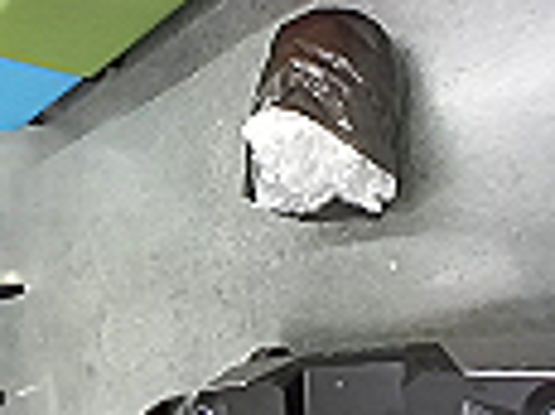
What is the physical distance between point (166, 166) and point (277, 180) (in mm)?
643

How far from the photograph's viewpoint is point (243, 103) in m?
1.08

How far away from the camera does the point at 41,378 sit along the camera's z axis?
1.75 m

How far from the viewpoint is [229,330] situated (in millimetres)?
1095

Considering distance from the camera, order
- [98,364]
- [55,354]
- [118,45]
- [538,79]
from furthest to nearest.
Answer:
1. [55,354]
2. [98,364]
3. [118,45]
4. [538,79]

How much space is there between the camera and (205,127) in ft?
3.83

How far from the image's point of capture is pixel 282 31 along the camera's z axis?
0.79m

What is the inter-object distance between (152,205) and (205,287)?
0.33m

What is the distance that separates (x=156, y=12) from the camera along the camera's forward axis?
3.589 ft

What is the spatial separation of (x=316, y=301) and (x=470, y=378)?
18.45 inches

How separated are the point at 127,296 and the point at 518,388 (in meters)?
1.18

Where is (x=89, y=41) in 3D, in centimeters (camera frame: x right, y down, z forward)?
(-50.5, -44.8, 116.4)

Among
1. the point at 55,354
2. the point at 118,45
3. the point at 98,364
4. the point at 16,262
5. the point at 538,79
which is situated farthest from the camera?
the point at 16,262

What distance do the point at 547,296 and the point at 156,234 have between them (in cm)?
99.1

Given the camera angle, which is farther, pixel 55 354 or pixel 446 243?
pixel 55 354

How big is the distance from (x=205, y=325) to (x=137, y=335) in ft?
1.04

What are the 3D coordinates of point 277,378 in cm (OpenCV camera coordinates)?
(0.0, 26.9, 67.9)

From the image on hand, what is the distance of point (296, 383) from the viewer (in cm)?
67.1

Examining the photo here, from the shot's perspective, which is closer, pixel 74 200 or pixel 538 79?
pixel 538 79

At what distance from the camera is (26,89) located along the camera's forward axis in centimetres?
136.8

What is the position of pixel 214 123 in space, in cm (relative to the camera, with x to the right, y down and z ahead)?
(-16.5, -22.2, 114.4)

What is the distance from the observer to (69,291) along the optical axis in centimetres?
161.5

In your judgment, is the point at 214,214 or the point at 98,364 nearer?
the point at 214,214
